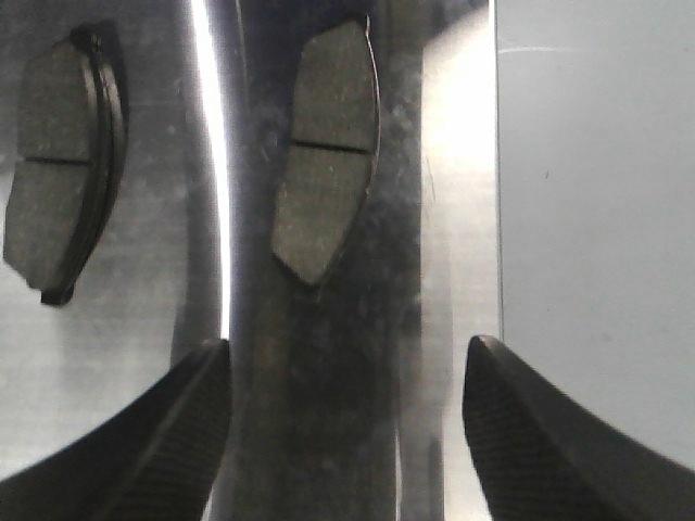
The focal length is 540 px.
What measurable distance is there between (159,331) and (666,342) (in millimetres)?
878

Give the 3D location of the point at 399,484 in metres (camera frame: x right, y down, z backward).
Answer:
(0.021, 0.096, -0.213)

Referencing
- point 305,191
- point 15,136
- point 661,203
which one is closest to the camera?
point 305,191

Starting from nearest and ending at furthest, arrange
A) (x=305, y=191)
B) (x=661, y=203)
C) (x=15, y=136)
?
(x=305, y=191) → (x=15, y=136) → (x=661, y=203)

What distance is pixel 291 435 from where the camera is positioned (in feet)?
0.72

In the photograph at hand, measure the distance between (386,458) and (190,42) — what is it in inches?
7.41

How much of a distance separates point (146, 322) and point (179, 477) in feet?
0.51

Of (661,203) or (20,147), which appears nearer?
(20,147)

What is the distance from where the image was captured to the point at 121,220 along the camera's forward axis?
0.743 feet

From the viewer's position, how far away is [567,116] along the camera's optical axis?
0.89m

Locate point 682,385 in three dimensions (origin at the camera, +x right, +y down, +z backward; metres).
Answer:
(0.533, 0.226, -0.856)

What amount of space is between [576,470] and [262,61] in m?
0.20

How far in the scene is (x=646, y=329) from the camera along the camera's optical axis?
86.8 cm

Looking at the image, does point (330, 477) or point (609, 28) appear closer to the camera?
point (330, 477)

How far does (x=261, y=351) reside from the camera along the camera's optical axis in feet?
0.72

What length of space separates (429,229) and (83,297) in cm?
14.7

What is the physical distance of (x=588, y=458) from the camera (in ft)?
0.21

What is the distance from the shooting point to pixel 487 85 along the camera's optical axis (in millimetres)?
210

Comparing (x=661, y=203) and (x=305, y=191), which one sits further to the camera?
(x=661, y=203)

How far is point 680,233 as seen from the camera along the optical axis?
2.852ft

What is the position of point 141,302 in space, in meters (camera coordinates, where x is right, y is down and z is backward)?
(-0.085, 0.025, -0.224)

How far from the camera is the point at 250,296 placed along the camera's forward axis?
0.723 ft

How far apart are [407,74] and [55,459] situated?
0.594ft
